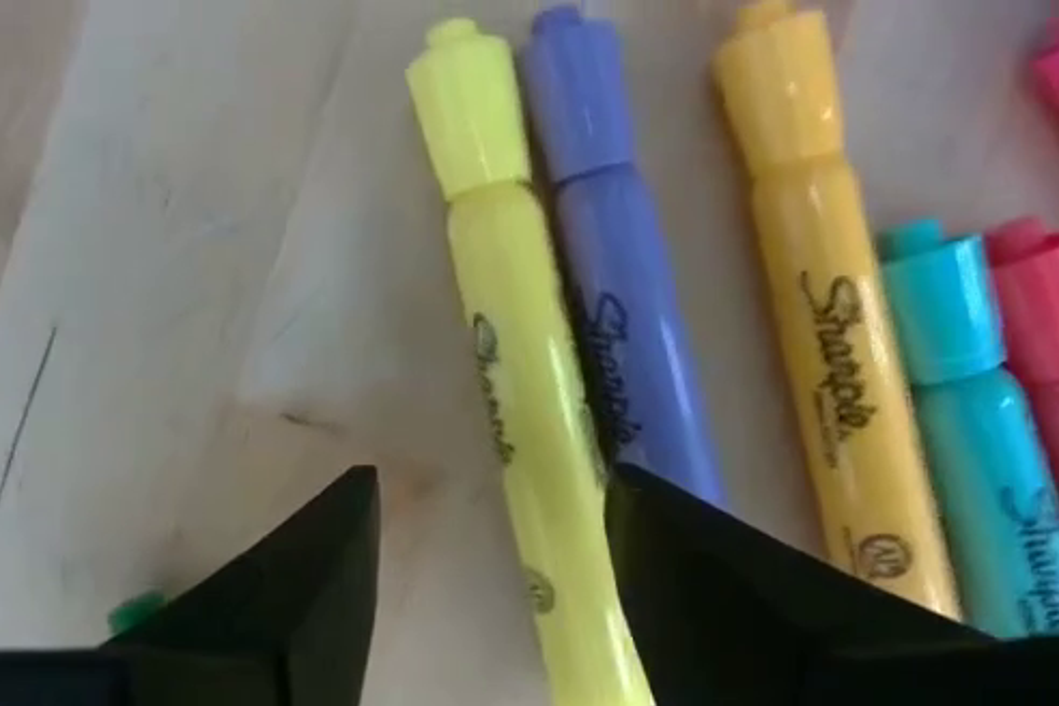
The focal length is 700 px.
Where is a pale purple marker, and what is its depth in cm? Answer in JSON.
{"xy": [638, 347], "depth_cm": 11.9}
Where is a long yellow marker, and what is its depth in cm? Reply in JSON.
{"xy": [466, 89], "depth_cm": 11.3}
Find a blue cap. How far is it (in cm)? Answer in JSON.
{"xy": [939, 287], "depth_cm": 12.1}
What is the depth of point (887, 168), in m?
0.134
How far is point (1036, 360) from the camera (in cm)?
12.6
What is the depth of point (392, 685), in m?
0.137
